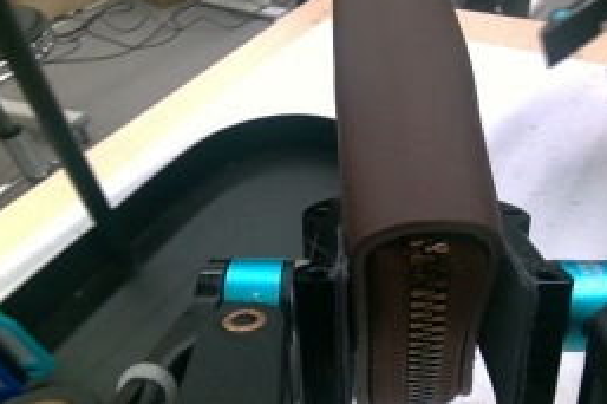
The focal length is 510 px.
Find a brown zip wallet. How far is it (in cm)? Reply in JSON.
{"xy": [409, 166], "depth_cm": 8.5}
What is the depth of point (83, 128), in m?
1.528
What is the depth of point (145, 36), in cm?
204.3
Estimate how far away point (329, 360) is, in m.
0.085
